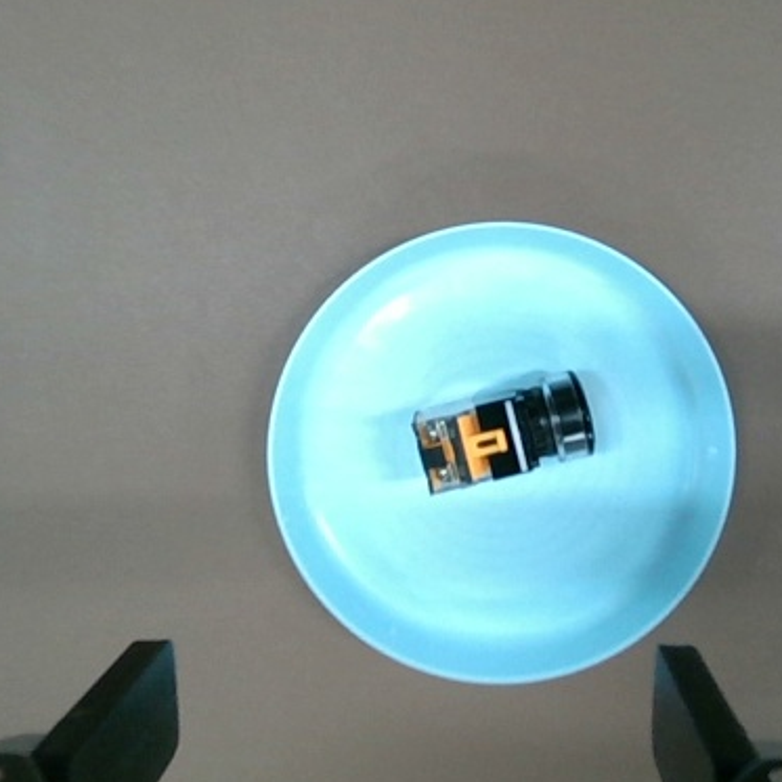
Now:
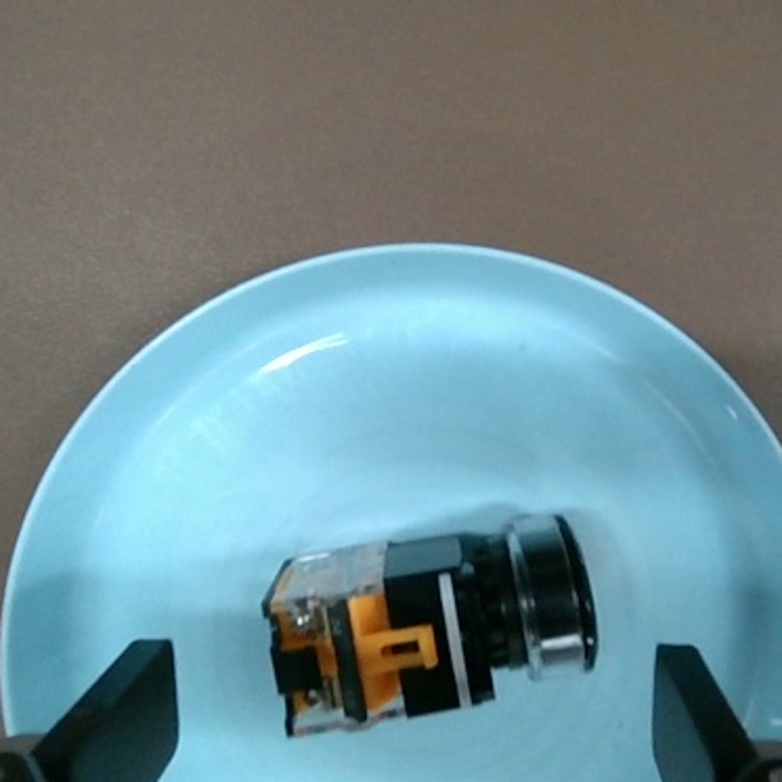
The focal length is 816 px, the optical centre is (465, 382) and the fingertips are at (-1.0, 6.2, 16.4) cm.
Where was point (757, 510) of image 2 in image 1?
[688, 366]
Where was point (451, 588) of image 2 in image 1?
[512, 408]
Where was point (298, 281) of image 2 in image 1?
[413, 251]
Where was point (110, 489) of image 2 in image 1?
[316, 375]
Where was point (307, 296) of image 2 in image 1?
[417, 259]
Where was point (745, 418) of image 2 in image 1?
[678, 314]
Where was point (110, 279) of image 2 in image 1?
[301, 259]
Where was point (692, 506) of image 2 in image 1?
[652, 366]
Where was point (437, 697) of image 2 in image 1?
[509, 468]
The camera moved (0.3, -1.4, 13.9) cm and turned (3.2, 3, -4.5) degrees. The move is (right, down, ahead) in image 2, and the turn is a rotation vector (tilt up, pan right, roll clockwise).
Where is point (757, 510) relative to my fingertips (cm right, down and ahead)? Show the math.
In image 1: (688, 366)
Lens distortion: small
With the camera's turn undone = (688, 366) rotated by (-3.2, -3, 4.5) degrees = (642, 427)
Shift in x = 642 − 757 = -115 px
Pixels from centre = 642 − 465 = 177 px
Depth = (focal length × move right − pixels from centre × move ahead) / shift = (816 × 0.3 − 177 × 13.9) / (-115) = (244.8 − 2460.3) / (-115) = -2215.5 / (-115) = 19.3 cm
Right of the camera = (x − centre x) × depth / focal length = (757 − 465) × 19.3 / 816 = 6.9 cm
Down from the camera = (y − centre y) × depth / focal length = (510 − 382) × 19.3 / 816 = 3.0 cm
Offset = (right, down, depth) − fingertips = (6.9, 3.0, 19.3) − (-1.0, 6.2, 16.4) = (7.9, -3.2, 2.9) cm
If I closed now, would that point be between the fingertips? no
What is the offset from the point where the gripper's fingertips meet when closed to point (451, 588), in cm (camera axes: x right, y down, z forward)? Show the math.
In image 1: (512, 408)
Lens distortion: small
With the camera's turn undone = (512, 408) rotated by (-3.2, -3, 4.5) degrees = (465, 456)
Shift in y = 456 − 588 = -132 px
Pixels from centre = 456 − 382 = 74 px
Depth = (focal length × move down − pixels from centre × move ahead) / shift = (816 × (-1.4) − 74 × 13.9) / (-132) = (-1142.4 − 1028.6) / (-132) = -2171 / (-132) = 16.4 cm
Right of the camera = (x − centre x) × depth / focal length = (451 − 465) × 16.4 / 816 = -0.3 cm
Down from the camera = (y − centre y) × depth / focal length = (588 − 382) × 16.4 / 816 = 4.1 cm
Offset = (right, down, depth) − fingertips = (-0.3, 4.1, 16.4) − (-1.0, 6.2, 16.4) = (0.7, -2.1, 0.0) cm
If I closed now, would that point be between the fingertips? no
